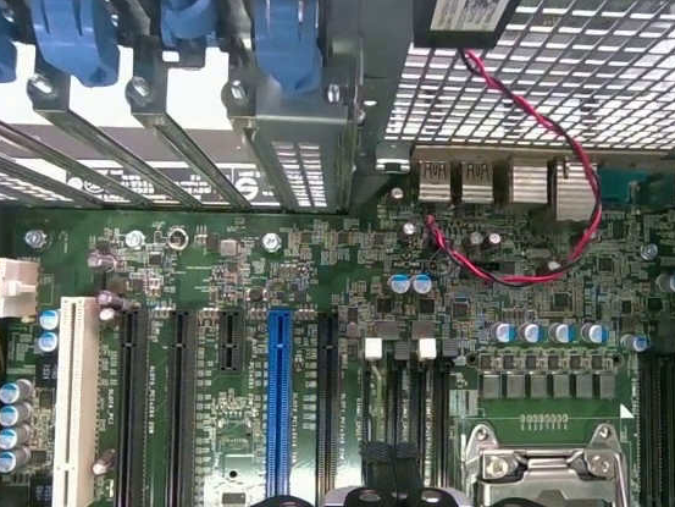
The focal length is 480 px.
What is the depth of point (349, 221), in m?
0.214
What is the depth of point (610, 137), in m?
0.171
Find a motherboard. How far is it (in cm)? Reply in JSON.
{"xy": [260, 345], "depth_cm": 20.9}
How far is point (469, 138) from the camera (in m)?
0.177
